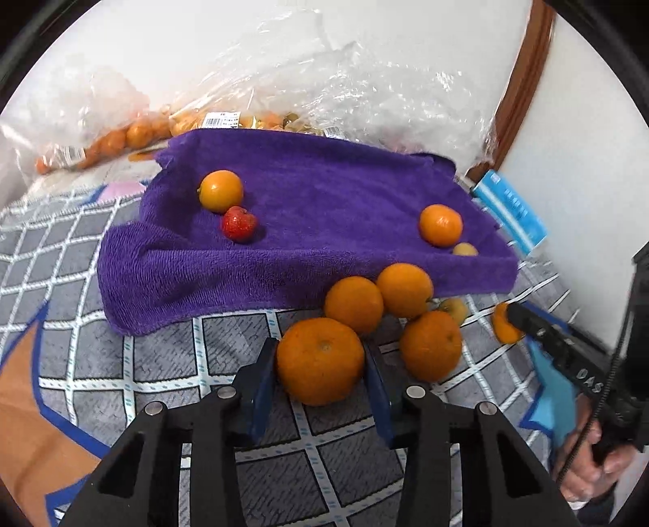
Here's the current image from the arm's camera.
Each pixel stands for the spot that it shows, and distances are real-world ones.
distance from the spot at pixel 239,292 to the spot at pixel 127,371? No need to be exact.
7 centimeters
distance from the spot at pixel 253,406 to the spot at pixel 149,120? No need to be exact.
39 centimeters
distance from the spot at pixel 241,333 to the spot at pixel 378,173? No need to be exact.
27 centimeters
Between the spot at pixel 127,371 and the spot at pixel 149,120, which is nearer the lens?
the spot at pixel 127,371
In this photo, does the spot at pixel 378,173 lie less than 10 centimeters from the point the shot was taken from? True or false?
false
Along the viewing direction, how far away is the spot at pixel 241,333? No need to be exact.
13 centimeters
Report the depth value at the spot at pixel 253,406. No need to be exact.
7 centimeters
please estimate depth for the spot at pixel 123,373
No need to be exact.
9 centimeters
